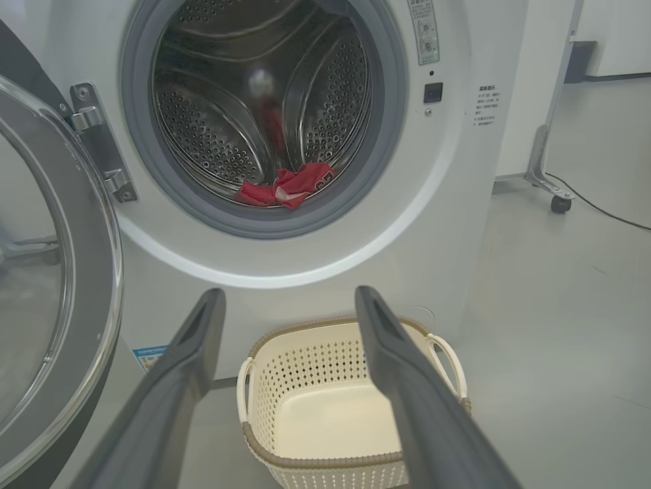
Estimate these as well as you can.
(1) In this picture, how far from the camera is pixel (504,26)? Measure in millimeters. Number only.
Solution: 357
(2) In this picture, how far from the camera is pixel (527,415)? Measure in millimeters. Number only.
Solution: 539
(3) In this picture, how far from the camera is pixel (363,406)? Measure in millimeters. Number only.
Solution: 545
(4) In this picture, how far from the camera is pixel (373,77)? Measure in millimeters. Number only.
Solution: 390
(5) In this picture, how far from the camera is pixel (112,65)? Measure in millimeters. Number only.
Solution: 309
